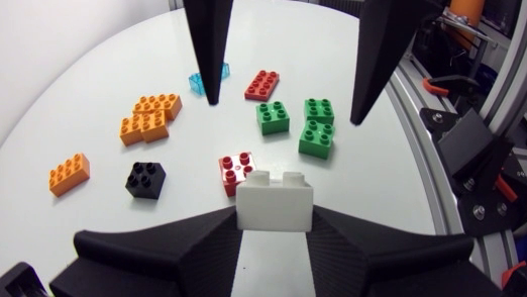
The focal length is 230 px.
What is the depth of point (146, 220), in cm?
18.3
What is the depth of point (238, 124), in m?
0.269
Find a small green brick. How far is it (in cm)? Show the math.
Pixel: (273, 115)
Endpoints: (257, 120), (287, 115)
Size in the image = √((287 - 257)² + (120 - 115)²) = 30 px
Actual size ≈ 3.3 cm
Depth = focal length × actual size / size in the image = 230 × 3.3 / 30 = 25.3 cm
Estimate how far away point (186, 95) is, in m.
0.317
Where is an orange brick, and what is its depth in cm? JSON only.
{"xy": [131, 136], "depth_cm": 24.3}
